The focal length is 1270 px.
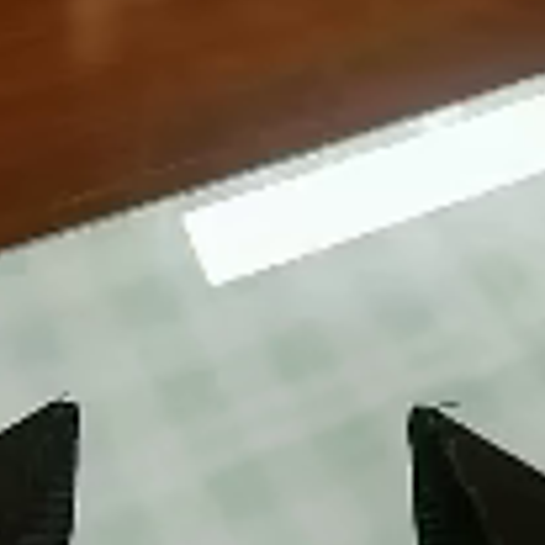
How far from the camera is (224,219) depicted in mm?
886

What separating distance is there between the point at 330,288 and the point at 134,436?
170 millimetres

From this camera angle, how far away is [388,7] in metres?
1.026

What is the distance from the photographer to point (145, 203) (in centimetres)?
89.0

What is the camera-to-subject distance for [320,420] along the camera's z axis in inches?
31.18

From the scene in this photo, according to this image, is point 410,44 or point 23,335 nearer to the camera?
point 23,335

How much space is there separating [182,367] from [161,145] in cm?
19.1

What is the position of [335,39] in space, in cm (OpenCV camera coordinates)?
(5.0, -18.4, 100.0)

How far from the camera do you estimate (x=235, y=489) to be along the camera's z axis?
0.761 metres

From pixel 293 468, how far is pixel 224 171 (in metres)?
0.242

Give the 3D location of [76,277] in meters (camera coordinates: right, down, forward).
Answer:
(-0.131, 0.004, 0.849)

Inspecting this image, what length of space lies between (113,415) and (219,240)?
15.3 centimetres

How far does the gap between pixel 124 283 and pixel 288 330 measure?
0.375 ft

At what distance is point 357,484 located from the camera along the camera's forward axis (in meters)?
0.768

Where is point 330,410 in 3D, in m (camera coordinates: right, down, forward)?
(0.036, 0.086, 0.797)

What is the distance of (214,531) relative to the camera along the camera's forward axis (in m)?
0.744

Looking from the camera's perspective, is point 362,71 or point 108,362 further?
point 362,71

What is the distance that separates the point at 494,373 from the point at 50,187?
0.332 meters

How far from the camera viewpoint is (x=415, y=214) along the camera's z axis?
2.947 ft

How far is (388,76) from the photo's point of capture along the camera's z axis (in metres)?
0.979
